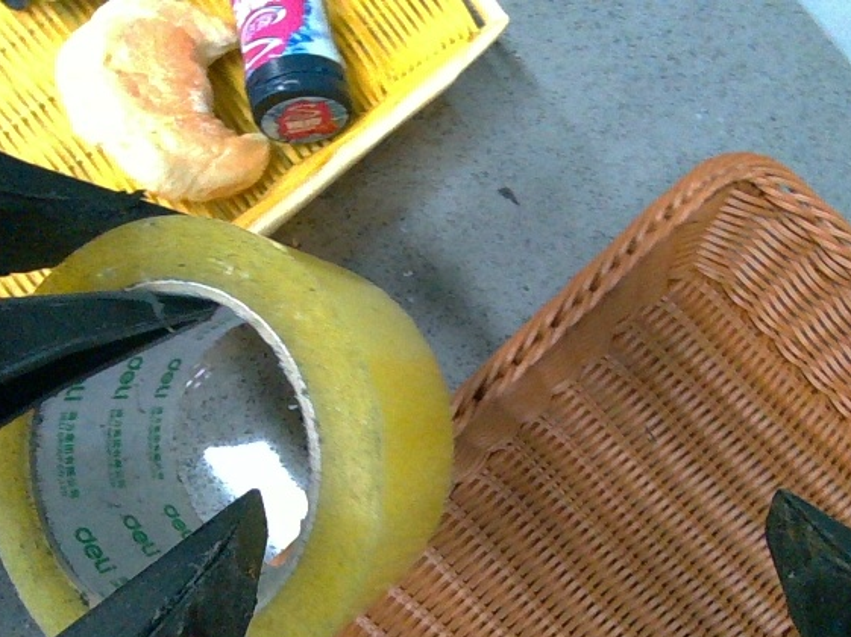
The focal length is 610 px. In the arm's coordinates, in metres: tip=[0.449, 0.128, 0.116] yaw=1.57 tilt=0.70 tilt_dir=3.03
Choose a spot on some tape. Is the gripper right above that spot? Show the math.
Tape: pixel (96, 489)
Where the gripper would land: (432, 486)
Gap right in the picture ≈ -0.095 m
Gap up in the picture ≈ 0.000 m
Picture right, in the arm's axes = (cos(yaw), sin(yaw)) = (cos(1.57), sin(1.57)) = (0.001, 1.000)
Picture up, in the arm's axes = (-sin(yaw), cos(yaw)) = (-1.000, 0.001)
Move = gap right × picture right + gap up × picture up = -0.095 × (0.001, 1.000) + 0.000 × (-1.000, 0.001) = (0.000, -0.095) m
Target = tip + move = (0.449, 0.128) + (0.000, -0.095) = (0.449, 0.033) m
Distance to move = √(0.000² + (-0.095)²) = 0.095 m
Lined up (within 0.02 m)? 0.095 ≥ 0.02, so no
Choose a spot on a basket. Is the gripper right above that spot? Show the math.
Basket: pixel (739, 355)
Where the gripper would land: (432, 486)
Gap right in the picture ≈ 0.157 m
Gap up in the picture ≈ 0.068 m
Picture right, in the arm's axes = (cos(yaw), sin(yaw)) = (cos(1.57), sin(1.57)) = (0.001, 1.000)
Picture up, in the arm's axes = (-sin(yaw), cos(yaw)) = (-1.000, 0.001)
Move = gap right × picture right + gap up × picture up = 0.157 × (0.001, 1.000) + 0.068 × (-1.000, 0.001) = (-0.068, 0.157) m
Target = tip + move = (0.449, 0.128) + (-0.068, 0.157) = (0.381, 0.285) m
Distance to move = √((-0.068)² + 0.157²) = 0.171 m
Lined up (within 0.02 m)? 0.171 ≥ 0.02, so no
